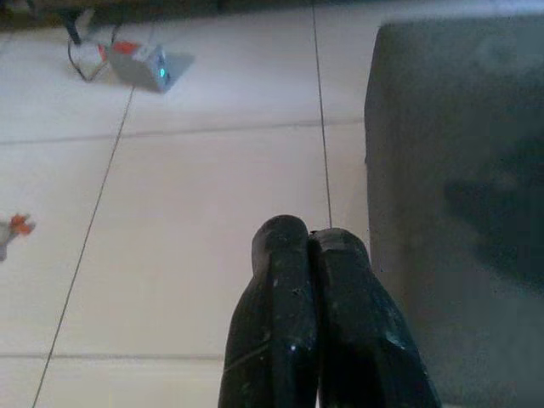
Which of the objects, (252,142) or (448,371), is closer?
(448,371)

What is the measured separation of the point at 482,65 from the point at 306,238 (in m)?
0.468

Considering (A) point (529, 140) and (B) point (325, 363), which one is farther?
(A) point (529, 140)

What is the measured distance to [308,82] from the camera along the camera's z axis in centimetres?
97.9

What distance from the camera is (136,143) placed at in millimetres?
936

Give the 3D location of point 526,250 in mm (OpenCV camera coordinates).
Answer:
(234, 42, 314)

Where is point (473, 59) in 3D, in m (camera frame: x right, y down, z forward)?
(0.259, -0.186, 0.439)

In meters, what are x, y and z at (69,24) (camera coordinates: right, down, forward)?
(-0.651, -0.578, 1.103)

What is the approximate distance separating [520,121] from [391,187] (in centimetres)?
15.7

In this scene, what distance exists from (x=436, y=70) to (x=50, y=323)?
85.2 centimetres

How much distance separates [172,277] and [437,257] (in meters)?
0.572

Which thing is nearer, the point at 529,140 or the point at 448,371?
the point at 448,371

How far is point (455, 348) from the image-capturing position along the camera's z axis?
29.1 cm

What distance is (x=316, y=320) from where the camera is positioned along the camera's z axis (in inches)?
2.44

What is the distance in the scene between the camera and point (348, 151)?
857mm

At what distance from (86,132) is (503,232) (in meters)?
1.016

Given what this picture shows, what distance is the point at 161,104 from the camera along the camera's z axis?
99.6cm

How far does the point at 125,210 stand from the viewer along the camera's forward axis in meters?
0.840

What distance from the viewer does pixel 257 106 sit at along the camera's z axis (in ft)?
3.128

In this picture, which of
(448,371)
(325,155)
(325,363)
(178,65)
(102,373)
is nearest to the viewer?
(325,363)

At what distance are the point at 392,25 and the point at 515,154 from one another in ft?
0.945

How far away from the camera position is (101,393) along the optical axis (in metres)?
0.652

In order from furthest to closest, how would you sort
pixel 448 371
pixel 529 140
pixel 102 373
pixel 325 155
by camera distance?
pixel 325 155 → pixel 102 373 → pixel 529 140 → pixel 448 371
